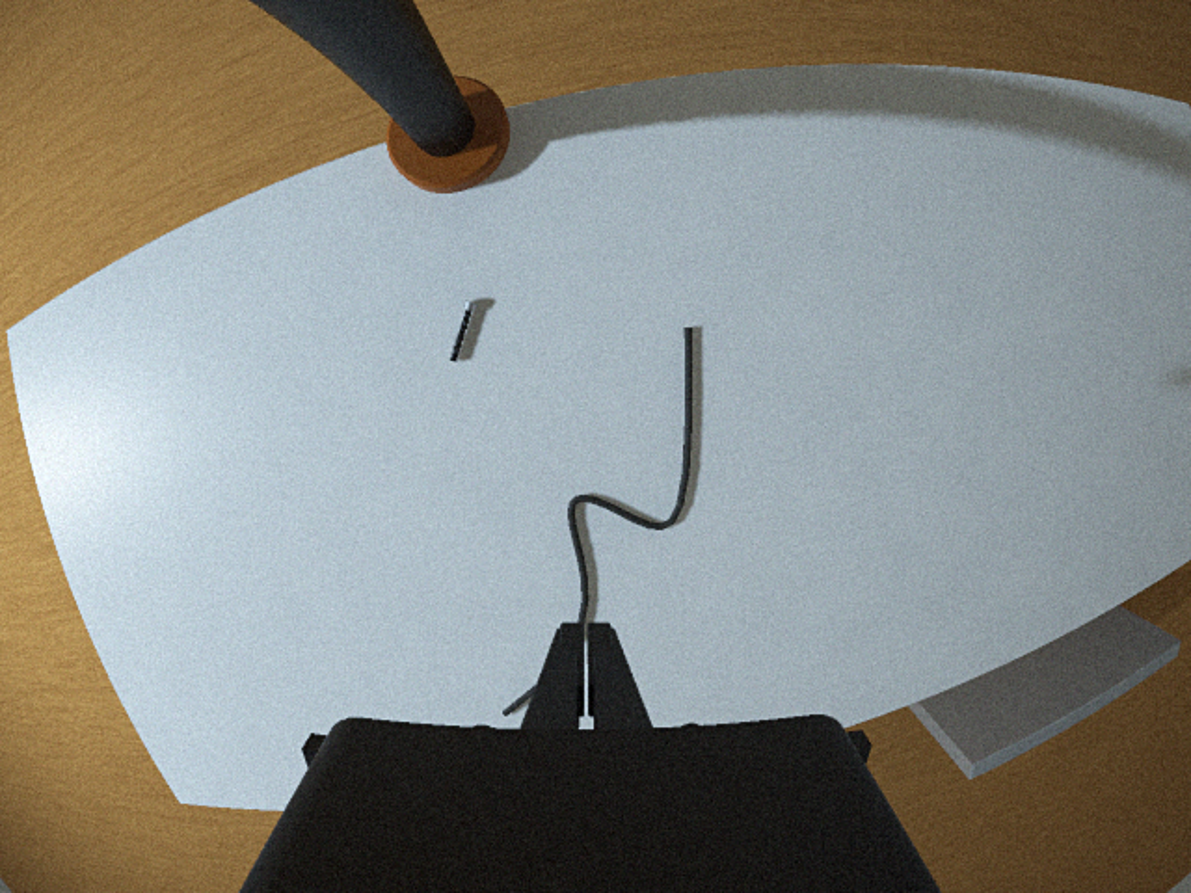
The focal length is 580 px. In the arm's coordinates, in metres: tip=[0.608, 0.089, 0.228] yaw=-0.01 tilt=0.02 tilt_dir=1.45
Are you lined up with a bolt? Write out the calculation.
Bolt: pixel (462, 328)
Going straight down, the gripper lands at: (583, 446)
Offset right in the image ≈ -0.087 m
Offset up in the image ≈ 0.087 m
Image right, in the arm's axes = (cos(yaw), sin(yaw)) = (cos(-0.01), sin(-0.01)) = (1.000, -0.010)
Image up, in the arm's axes = (-sin(yaw), cos(yaw)) = (0.010, 1.000)
Move = offset right × image right + offset up × image up = -0.087 × (1.000, -0.010) + 0.087 × (0.010, 1.000) = (-0.086, 0.088) m
Target = tip + move = (0.608, 0.089) + (-0.086, 0.088) = (0.522, 0.177) m
Length of the move = √((-0.086)² + 0.088²) = 0.123 m
Lined up (within 0.02 m)? 0.123 ≥ 0.02, so no
